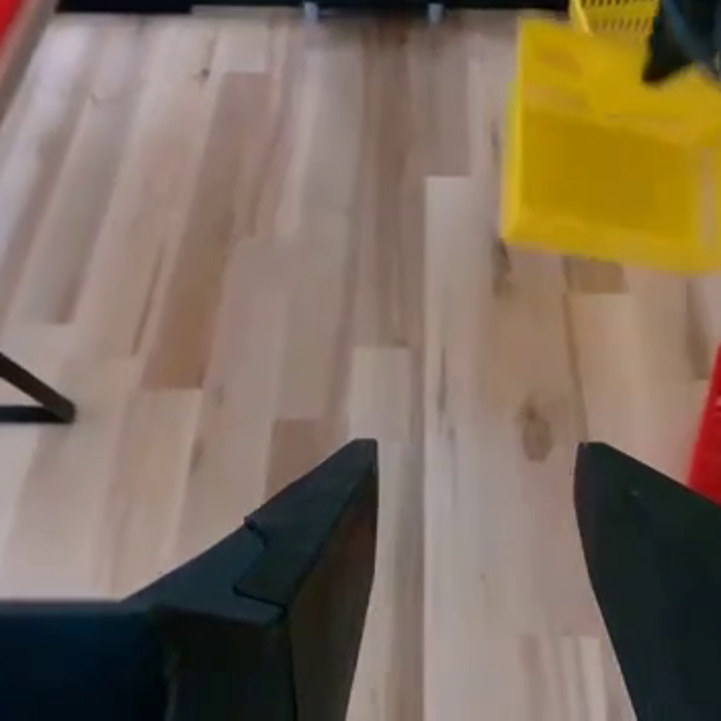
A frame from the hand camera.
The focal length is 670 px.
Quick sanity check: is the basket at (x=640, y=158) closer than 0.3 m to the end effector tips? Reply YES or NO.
NO
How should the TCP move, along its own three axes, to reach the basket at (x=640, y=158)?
right 0.122 m, up 0.031 m, forward 0.341 m
